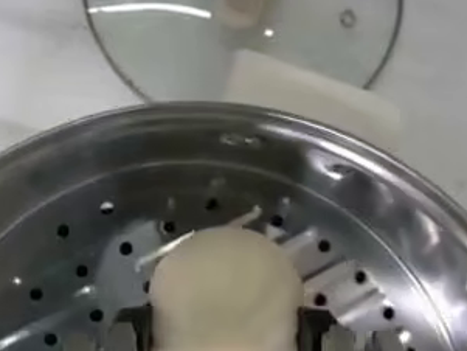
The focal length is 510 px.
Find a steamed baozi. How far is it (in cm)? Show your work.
Pixel: (221, 297)
Edges: (149, 295), (303, 295)
Size in pixels = 303 - 149 = 154 px
True size ≈ 6.9 cm
Distance = focal length * true size / size in pixels = 510 * 6.9 / 154 = 22.9 cm
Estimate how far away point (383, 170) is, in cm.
21.6
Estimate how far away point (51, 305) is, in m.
0.254
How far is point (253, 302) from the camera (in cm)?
22.1
